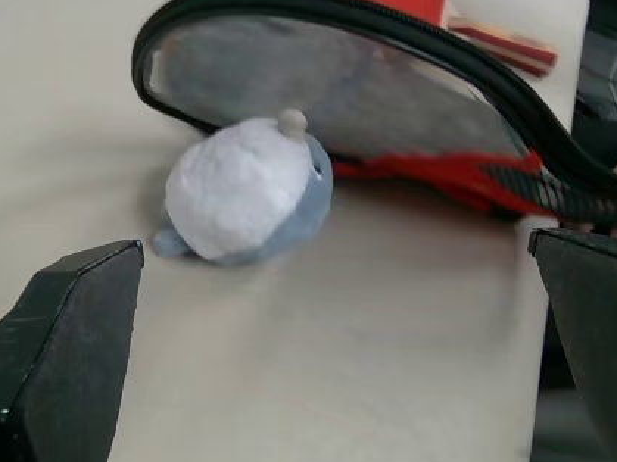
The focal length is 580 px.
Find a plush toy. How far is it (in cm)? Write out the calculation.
Location: (251, 187)
Opposite edges: (215, 134), (262, 260)
Apparent size = sqrt((262 - 215)^2 + (260 - 134)^2) = 134 px
Physical size ≈ 5.7 cm
Distance from the camera = focal length * physical size / apparent size = 580 * 5.7 / 134 = 24.7 cm
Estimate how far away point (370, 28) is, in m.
0.17
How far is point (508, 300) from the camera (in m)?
0.29
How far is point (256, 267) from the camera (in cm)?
27.2
